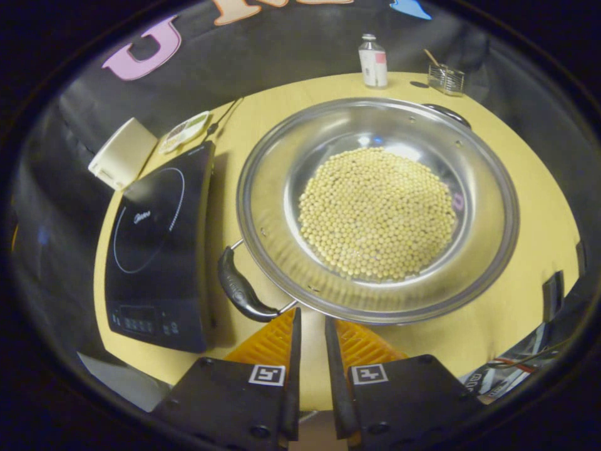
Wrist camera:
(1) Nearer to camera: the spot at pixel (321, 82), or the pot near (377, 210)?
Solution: That's the pot near (377, 210).
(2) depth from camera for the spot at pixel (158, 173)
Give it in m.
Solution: The camera is 0.308 m from the spot at pixel (158, 173).
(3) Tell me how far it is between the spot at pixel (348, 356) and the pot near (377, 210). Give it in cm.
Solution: Close to 17.3 cm.
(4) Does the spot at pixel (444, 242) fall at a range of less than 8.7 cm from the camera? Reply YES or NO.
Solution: NO
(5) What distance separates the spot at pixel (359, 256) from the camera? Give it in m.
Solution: Maybe 0.197 m.
